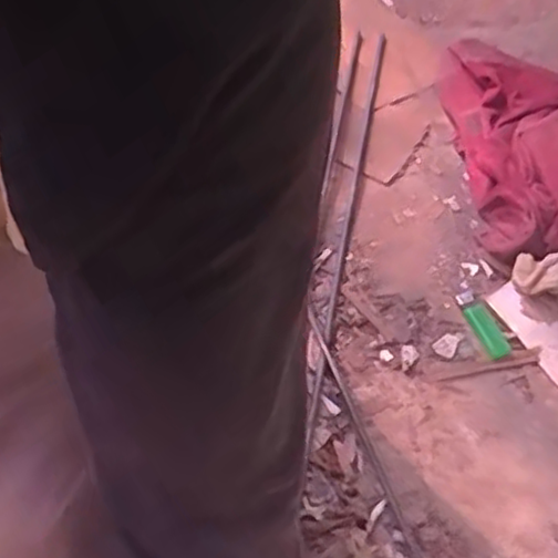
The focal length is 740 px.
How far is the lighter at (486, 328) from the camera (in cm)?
79.1
